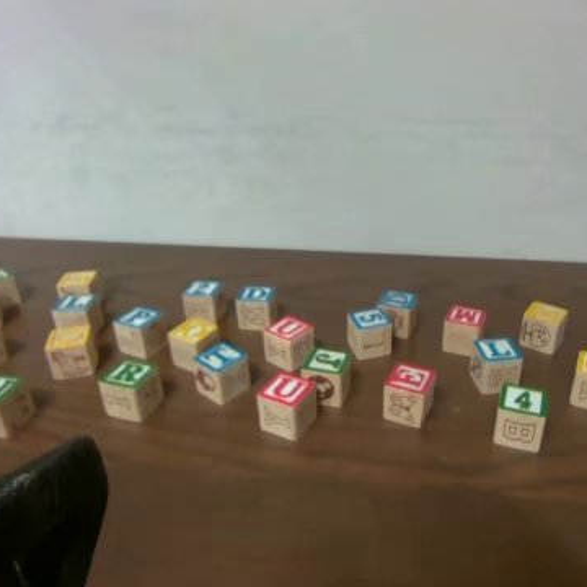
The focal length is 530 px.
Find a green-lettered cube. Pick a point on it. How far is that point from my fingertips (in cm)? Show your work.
Where the fingertips would meet: pixel (362, 485), depth: about 9.5 cm
Green-lettered cube: pixel (326, 366), depth: about 38.4 cm
Forward = object depth - fingertip depth = 38.4 - 9.5 = 28.9 cm
Right of the fingertips: about -2.6 cm
Down from the fingertips: about 1.9 cm
Straight-line distance = sqrt(forward^2 + right^2 + down^2) = sqrt(28.9^2 + (-2.6)^2 + 1.9^2) = 29.1 cm
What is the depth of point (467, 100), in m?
0.55
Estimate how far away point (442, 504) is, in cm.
31.2
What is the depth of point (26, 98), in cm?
59.8
